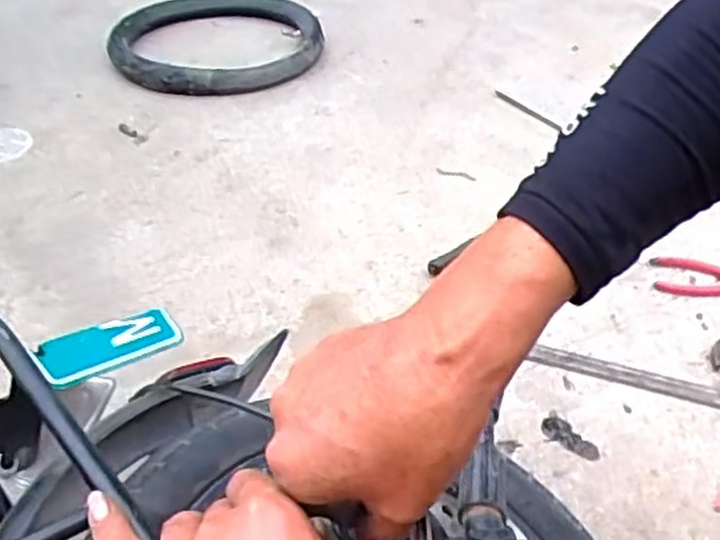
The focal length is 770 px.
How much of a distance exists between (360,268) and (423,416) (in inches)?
20.26

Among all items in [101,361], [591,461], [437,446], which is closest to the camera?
[437,446]

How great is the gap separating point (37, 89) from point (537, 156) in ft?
2.176

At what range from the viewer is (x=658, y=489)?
0.624m

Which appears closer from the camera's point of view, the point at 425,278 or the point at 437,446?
the point at 437,446

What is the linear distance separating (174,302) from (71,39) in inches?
21.54

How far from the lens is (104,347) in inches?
17.90

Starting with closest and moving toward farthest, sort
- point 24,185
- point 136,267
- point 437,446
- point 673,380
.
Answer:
1. point 437,446
2. point 673,380
3. point 136,267
4. point 24,185

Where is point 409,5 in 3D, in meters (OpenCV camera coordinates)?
(0.086, -0.465, 1.349)

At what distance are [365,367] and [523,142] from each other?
0.775 m

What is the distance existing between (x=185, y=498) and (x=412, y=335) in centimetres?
20.9

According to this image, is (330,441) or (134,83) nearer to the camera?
(330,441)

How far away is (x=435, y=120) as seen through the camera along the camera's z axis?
3.456 feet

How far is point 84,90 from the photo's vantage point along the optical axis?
40.16 inches

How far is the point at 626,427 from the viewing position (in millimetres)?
669

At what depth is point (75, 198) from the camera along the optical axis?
2.826 feet

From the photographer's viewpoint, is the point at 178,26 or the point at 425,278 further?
the point at 178,26

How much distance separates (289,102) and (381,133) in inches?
5.34

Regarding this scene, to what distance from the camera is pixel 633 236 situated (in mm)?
305

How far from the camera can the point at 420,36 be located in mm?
1275

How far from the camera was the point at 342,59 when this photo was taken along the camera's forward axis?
3.780 feet

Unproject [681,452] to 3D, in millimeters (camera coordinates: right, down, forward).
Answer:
(272, 155, 652)

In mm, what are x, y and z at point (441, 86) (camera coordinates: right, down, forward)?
(121, -272, 1140)
